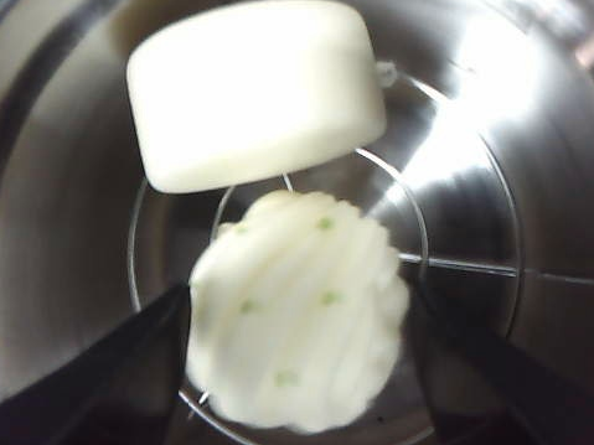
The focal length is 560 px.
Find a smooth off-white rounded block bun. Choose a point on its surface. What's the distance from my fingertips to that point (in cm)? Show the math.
Where the fingertips would meet: pixel (302, 300), depth: about 12.3 cm
Smooth off-white rounded block bun: pixel (257, 93), depth: about 12.0 cm
Ahead = object depth - fingertip depth = 12.0 - 12.3 = -0.3 cm
Right of the fingertips: about -1.0 cm
Down from the fingertips: about -4.5 cm
Straight-line distance = sqrt(ahead^2 + right^2 + down^2) = sqrt((-0.3)^2 + (-1.0)^2 + (-4.5)^2) = 4.6 cm
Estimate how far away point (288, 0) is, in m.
0.122
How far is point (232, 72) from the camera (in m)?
0.120
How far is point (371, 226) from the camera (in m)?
0.129
